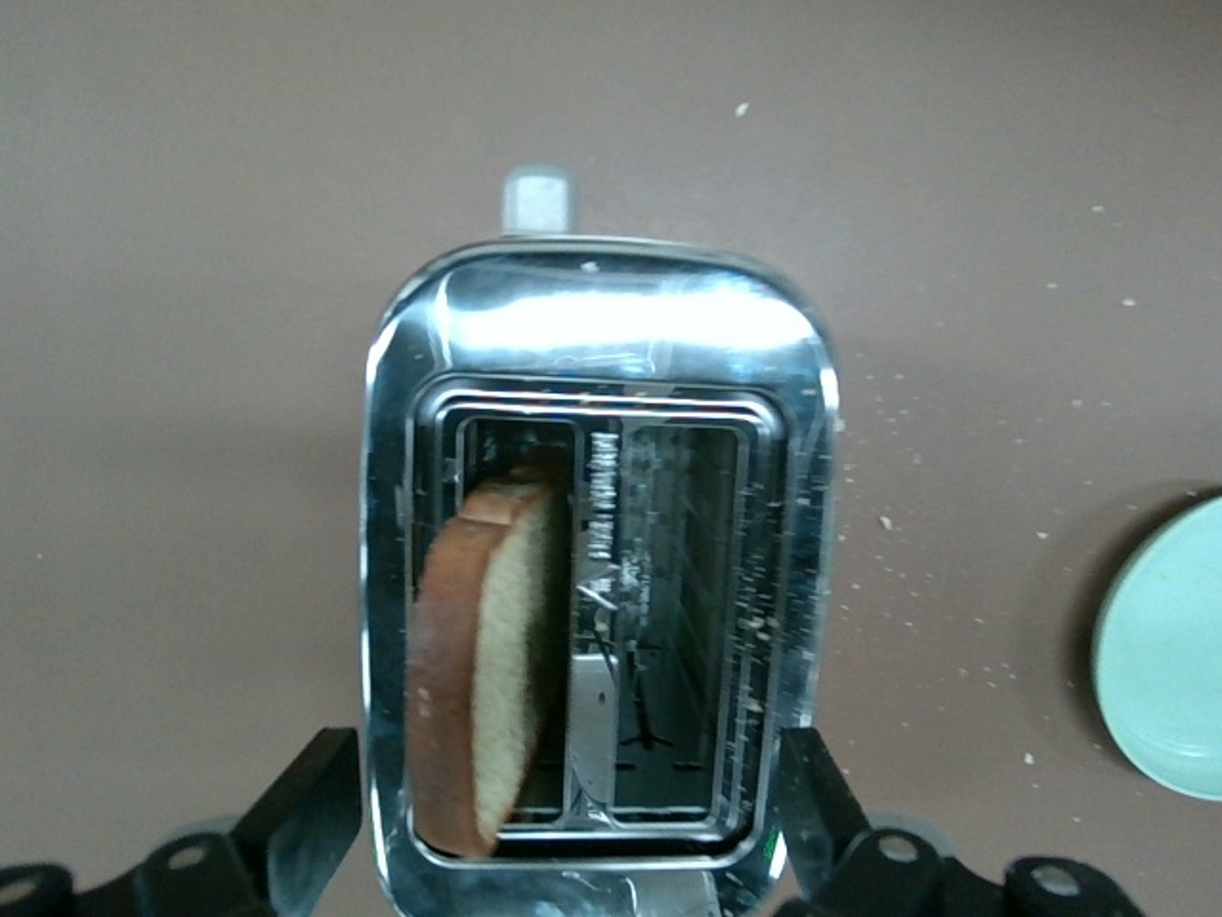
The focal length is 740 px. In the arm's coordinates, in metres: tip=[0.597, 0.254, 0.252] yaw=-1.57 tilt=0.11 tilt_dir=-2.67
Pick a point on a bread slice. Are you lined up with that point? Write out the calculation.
Bread slice: at (489, 671)
Where the gripper would land: (573, 615)
Gap right in the image ≈ -0.023 m
Gap up in the image ≈ -0.002 m
Image right, in the arm's axes = (cos(yaw), sin(yaw)) = (cos(-1.57), sin(-1.57)) = (0.001, -1.000)
Image up, in the arm's axes = (-sin(yaw), cos(yaw)) = (1.000, 0.001)
Move = gap right × image right + gap up × image up = -0.023 × (0.001, -1.000) + (-0.002) × (1.000, 0.001) = (-0.002, 0.023) m
New position = tip + move = (0.597, 0.254) + (-0.002, 0.023) = (0.595, 0.277) m
Distance to move = √((-0.002)² + 0.023²) = 0.023 m
Lined up (within 0.02 m)? 0.023 ≥ 0.02, so no
